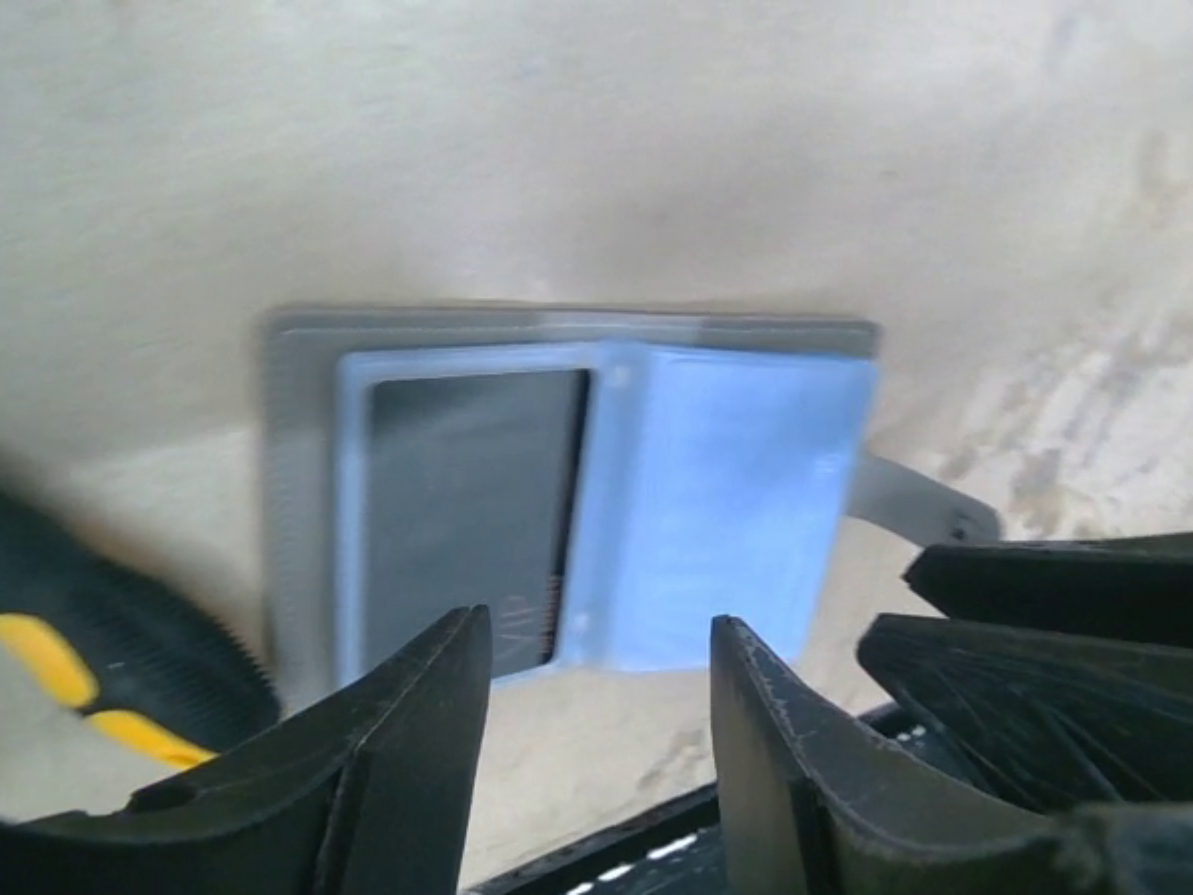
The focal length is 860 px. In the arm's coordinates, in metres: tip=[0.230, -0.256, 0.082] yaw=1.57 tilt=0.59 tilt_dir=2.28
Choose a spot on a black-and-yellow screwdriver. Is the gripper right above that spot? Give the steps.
Black-and-yellow screwdriver: pixel (133, 659)
Going straight down, the gripper lands at: (484, 482)
Offset right in the picture ~ -0.075 m
Offset up in the picture ~ -0.015 m
Picture right, in the arm's axes = (cos(yaw), sin(yaw)) = (cos(1.57), sin(1.57)) = (0.001, 1.000)
Picture up, in the arm's axes = (-sin(yaw), cos(yaw)) = (-1.000, 0.001)
Move = offset right * picture right + offset up * picture up = -0.075 * (0.001, 1.000) + (-0.015) * (-1.000, 0.001) = (0.015, -0.075) m
Target = tip + move = (0.230, -0.256) + (0.015, -0.075) = (0.245, -0.331) m
Length of the move = sqrt(0.015**2 + (-0.075)**2) = 0.076 m
Lined up (within 0.02 m)? 0.076 >= 0.02, so no
